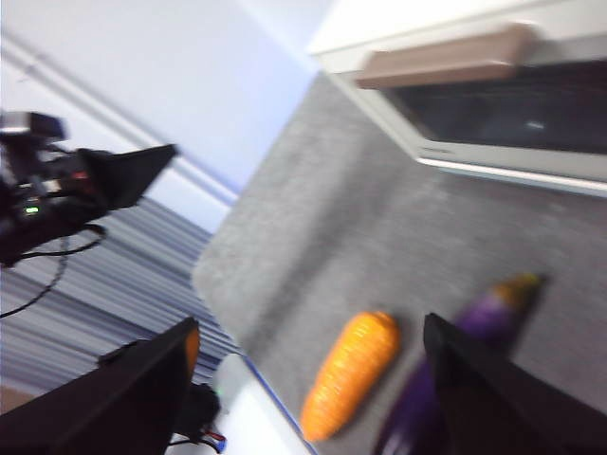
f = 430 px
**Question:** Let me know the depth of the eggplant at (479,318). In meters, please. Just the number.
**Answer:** 0.335

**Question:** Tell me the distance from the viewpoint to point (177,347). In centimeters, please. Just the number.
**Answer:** 10.4

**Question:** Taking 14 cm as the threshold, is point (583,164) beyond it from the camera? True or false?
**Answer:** true

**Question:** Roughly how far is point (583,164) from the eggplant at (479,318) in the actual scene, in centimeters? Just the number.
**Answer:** 13.4

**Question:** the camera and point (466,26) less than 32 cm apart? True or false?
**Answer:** true

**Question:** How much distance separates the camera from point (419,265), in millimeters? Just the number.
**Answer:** 444

